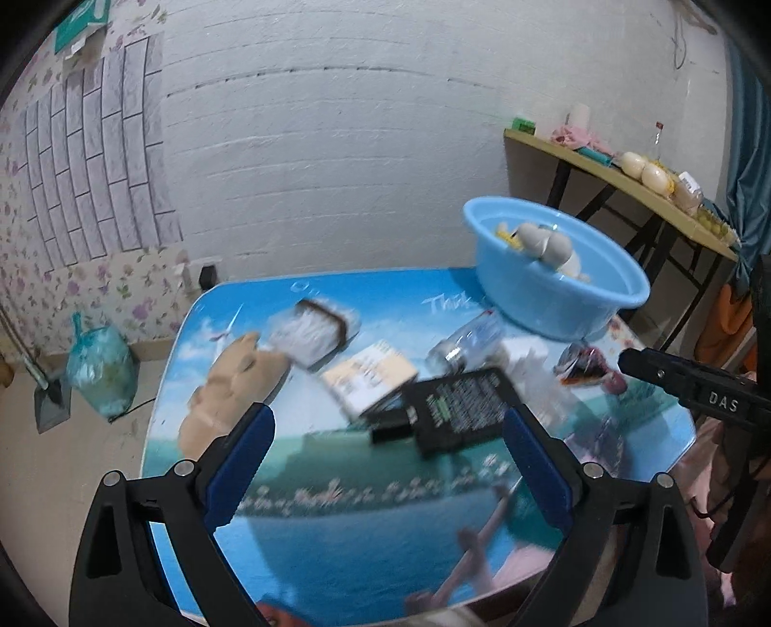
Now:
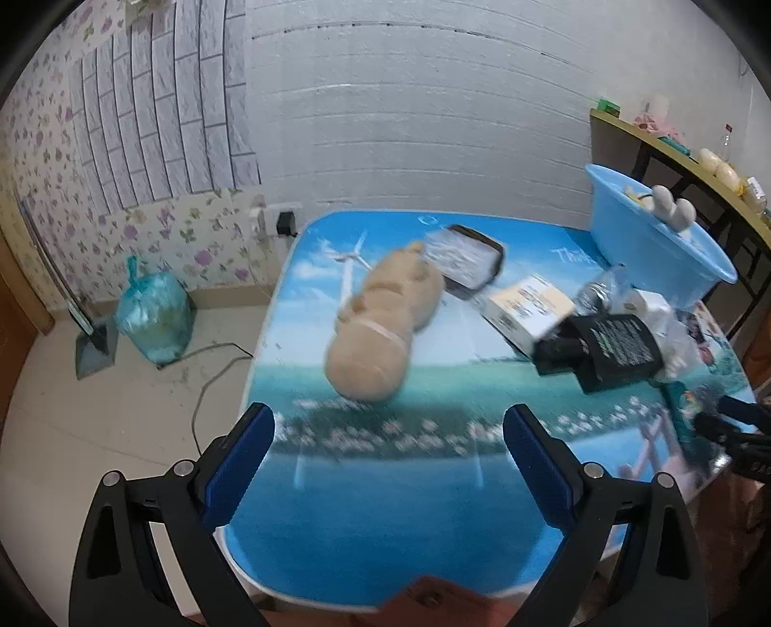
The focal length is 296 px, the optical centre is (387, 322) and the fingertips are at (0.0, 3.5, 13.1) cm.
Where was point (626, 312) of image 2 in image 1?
[487, 366]
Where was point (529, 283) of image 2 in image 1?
[368, 354]
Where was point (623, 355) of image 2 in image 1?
[465, 419]
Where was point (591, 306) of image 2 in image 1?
[443, 366]
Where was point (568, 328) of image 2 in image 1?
[403, 397]
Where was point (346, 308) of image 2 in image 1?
[192, 399]
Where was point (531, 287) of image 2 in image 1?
[368, 358]
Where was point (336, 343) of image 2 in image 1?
[183, 429]
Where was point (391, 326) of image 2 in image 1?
[217, 415]
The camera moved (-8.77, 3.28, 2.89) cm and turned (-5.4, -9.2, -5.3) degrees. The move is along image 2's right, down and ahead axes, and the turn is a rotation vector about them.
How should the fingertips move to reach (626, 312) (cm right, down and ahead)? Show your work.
Same point in image 1: (487, 366)
Lens distortion: too large to triangulate
Depth ~ 19.3 cm
Right of the camera ~ 20.6 cm
Down from the camera ~ -0.8 cm
Offset = (right, down, depth) - fingertips = (20.6, -0.8, 19.3) - (0.0, 3.5, 13.1) = (20.6, -4.3, 6.2) cm
Between the fingers? no
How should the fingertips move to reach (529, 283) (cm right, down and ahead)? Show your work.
Same point in image 1: (368, 354)
Lens distortion: too large to triangulate
Depth ~ 20.8 cm
Right of the camera ~ 11.0 cm
Down from the camera ~ -3.0 cm
Offset = (right, down, depth) - fingertips = (11.0, -3.0, 20.8) - (0.0, 3.5, 13.1) = (11.0, -6.5, 7.7) cm
Between the fingers? no
